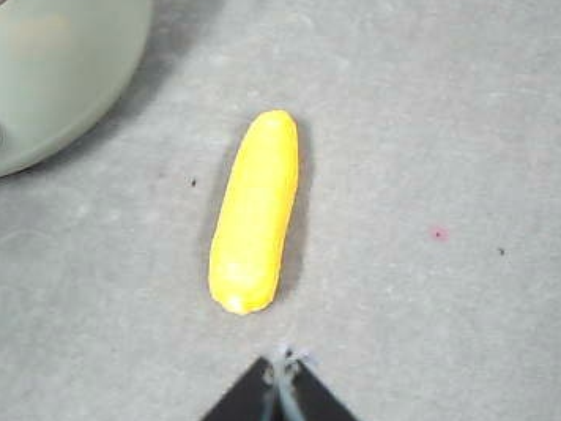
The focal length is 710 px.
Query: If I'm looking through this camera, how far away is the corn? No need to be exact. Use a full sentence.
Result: The corn appears at a camera distance of 41 centimeters.
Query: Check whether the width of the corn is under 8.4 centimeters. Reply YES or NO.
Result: YES.
